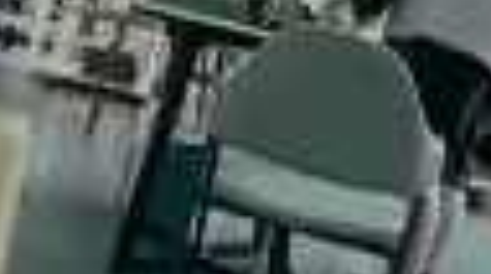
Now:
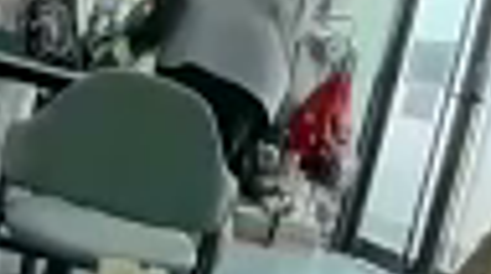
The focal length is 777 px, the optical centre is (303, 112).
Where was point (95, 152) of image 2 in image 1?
[292, 111]
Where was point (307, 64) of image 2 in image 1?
out of view
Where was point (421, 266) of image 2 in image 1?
out of view
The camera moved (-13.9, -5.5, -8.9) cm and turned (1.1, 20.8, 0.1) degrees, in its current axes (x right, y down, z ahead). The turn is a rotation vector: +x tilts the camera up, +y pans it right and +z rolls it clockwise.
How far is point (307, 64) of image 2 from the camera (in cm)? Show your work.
In image 1: out of view, so can't triangulate
Depth by eye ~ 505.8 cm
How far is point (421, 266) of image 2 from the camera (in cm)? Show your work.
In image 1: out of view, so can't triangulate
Depth by eye ~ 450.4 cm
